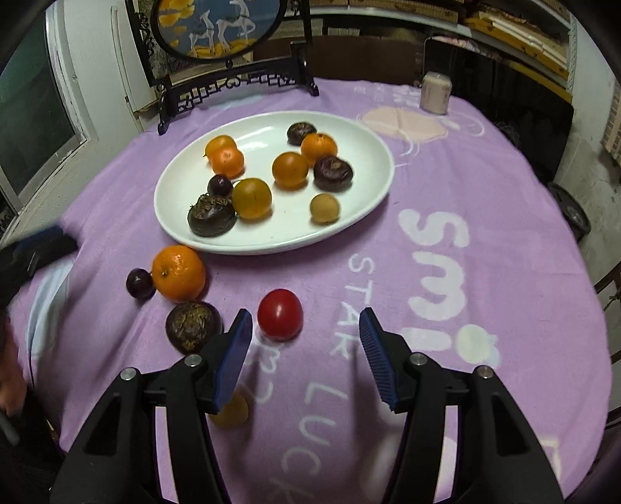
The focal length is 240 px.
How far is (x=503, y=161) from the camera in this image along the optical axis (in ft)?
0.882

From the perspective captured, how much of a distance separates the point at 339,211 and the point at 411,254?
7.2 centimetres

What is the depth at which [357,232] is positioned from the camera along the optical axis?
0.680 ft

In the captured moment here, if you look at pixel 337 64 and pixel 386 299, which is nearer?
pixel 386 299

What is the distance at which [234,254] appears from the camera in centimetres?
16.1

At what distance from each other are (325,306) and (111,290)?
0.213 m

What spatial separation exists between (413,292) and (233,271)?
0.143 meters

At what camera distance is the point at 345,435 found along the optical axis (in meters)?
0.112

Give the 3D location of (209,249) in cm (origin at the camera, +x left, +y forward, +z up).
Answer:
(7.0, 16.1, 0.3)

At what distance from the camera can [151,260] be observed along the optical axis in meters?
0.203

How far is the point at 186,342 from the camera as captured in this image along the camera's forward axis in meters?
0.134

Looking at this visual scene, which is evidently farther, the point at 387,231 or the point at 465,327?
the point at 387,231

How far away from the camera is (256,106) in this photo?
447mm

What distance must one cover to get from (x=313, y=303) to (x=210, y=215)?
11.2 centimetres

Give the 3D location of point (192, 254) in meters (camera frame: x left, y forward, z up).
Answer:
(0.085, 0.162, -0.001)

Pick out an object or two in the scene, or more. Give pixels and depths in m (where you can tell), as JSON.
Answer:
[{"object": "black stand", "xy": [233, 78], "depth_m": 0.448}, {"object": "pale cup", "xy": [436, 93], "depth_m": 0.360}, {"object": "white oval plate", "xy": [186, 229]}, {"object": "dark rough fruit", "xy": [193, 327], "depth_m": 0.140}, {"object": "small dark plum", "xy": [140, 284], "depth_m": 0.162}, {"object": "red tomato", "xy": [280, 314], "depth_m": 0.140}]

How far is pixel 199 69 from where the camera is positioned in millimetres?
973

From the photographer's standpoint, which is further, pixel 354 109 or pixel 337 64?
pixel 337 64
